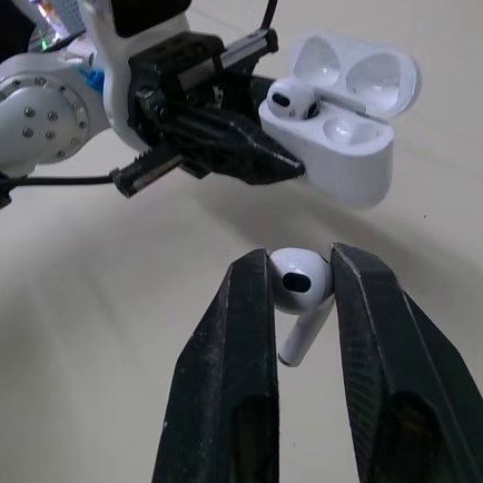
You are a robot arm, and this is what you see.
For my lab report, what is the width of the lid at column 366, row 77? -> roughly 24 mm
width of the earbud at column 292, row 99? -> roughly 20 mm
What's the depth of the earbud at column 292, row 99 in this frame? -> roughly 165 mm
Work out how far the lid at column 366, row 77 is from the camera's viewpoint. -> roughly 161 mm
